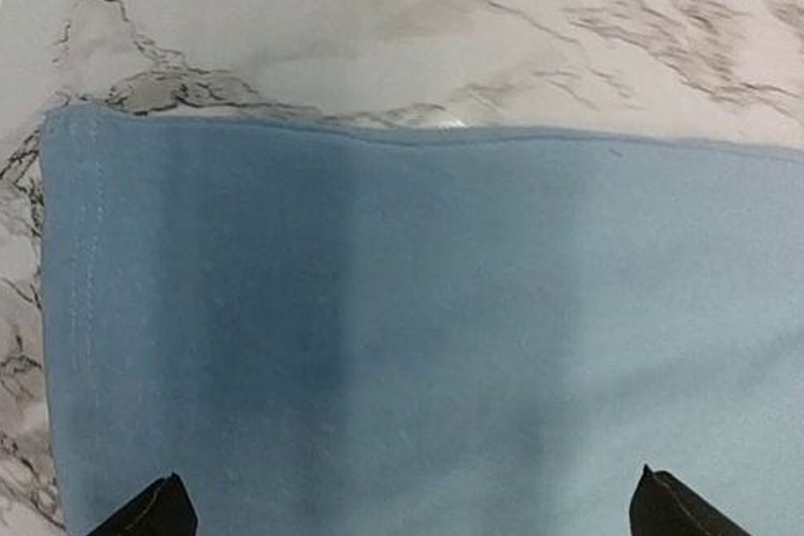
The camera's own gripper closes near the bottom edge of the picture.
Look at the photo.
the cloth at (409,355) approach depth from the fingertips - 6.0 centimetres
